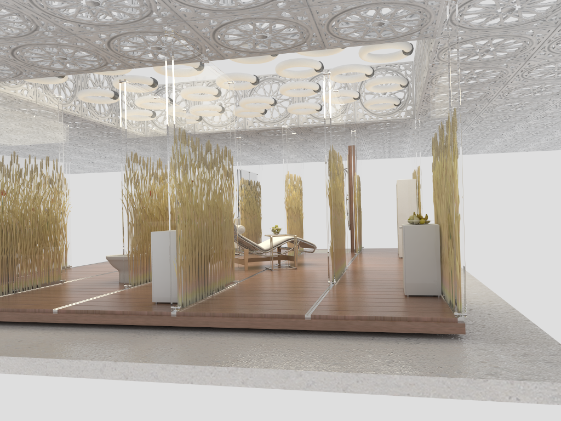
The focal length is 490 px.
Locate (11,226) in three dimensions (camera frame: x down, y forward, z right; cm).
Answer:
(19, 581, -322)

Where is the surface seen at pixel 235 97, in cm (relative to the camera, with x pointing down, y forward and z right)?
(-256, 1104, -103)

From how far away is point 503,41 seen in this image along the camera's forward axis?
5.59 metres

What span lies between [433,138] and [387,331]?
2417 millimetres

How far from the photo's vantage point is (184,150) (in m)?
4.69

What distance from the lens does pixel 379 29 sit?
5.54 meters

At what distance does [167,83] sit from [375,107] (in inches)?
248

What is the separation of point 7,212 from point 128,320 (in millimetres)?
2419

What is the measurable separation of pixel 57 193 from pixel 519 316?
5825mm

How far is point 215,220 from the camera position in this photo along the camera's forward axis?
5473mm

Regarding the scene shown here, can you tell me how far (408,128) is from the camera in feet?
36.8

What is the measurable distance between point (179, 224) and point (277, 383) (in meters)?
1.89

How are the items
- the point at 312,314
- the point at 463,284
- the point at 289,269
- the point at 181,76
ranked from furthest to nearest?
the point at 289,269
the point at 181,76
the point at 312,314
the point at 463,284

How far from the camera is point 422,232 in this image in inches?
194

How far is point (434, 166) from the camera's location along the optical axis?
535 cm

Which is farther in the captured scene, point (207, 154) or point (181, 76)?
point (207, 154)

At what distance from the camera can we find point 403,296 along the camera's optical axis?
4.97m

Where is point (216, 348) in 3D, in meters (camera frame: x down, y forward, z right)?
(1.08, 3.79, -0.50)

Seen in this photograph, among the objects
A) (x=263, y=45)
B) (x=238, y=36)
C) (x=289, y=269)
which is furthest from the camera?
(x=289, y=269)

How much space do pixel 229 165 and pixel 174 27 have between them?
1748mm

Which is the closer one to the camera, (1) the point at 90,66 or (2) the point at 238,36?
(2) the point at 238,36

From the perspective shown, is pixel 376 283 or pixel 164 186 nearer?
pixel 376 283

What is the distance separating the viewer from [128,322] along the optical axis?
452 cm
